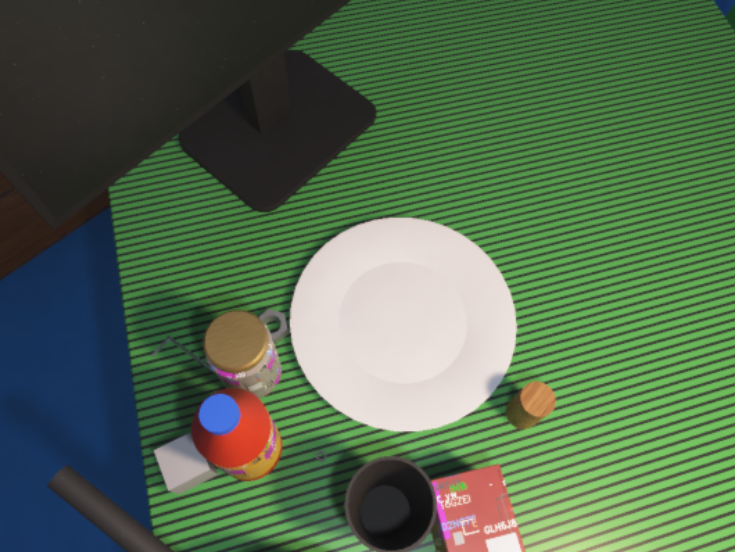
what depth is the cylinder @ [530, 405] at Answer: 24.1 inches
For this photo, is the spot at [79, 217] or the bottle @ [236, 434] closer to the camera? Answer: the bottle @ [236, 434]
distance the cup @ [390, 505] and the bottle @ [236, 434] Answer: 7.9 inches
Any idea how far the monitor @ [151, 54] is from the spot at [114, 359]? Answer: 43.5 inches
